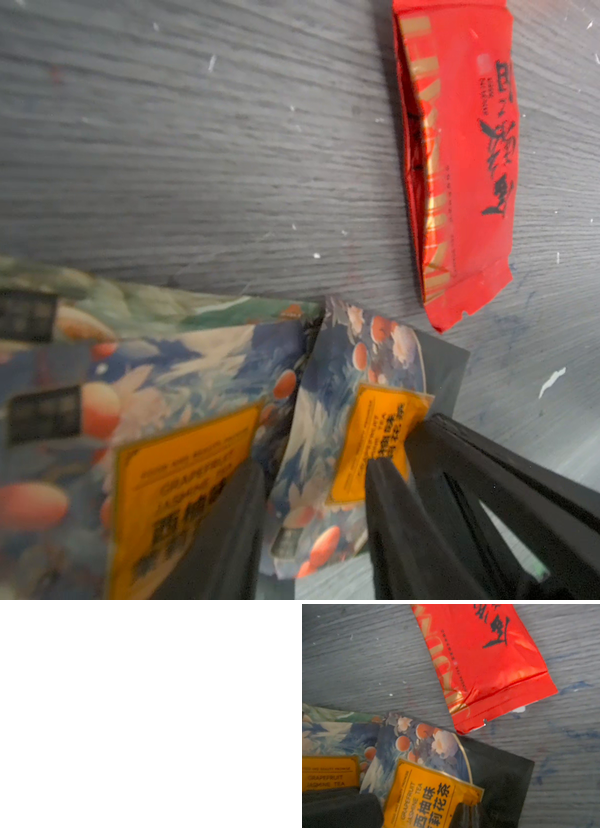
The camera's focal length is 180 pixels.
Question: In which lateral direction, left or right, does the orange-label tea bag @ x=421, y=797 sit relative to the gripper?
Answer: left

Question: Give the along-axis distance from the fingertip plane to the loose red sachet @ x=476, y=635. (Unit: cm)
Answer: about 3.3 cm

